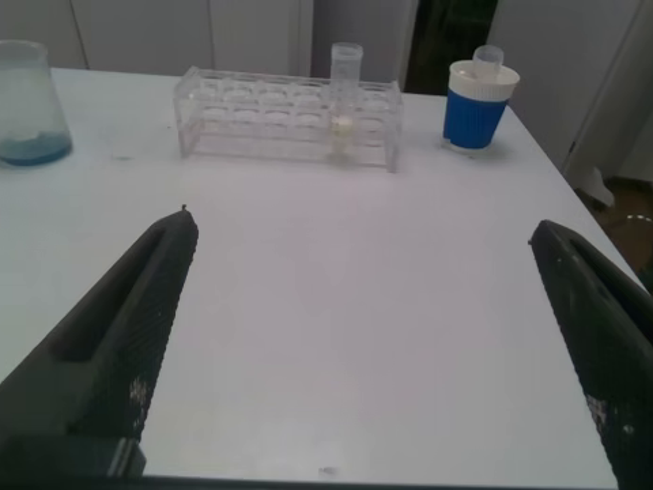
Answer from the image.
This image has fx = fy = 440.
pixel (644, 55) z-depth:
1431 millimeters
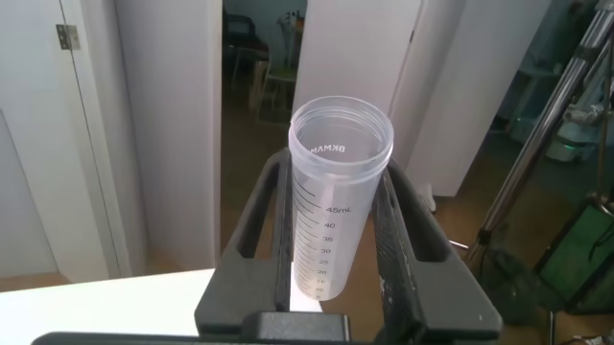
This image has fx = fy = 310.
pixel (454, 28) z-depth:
1357 millimeters
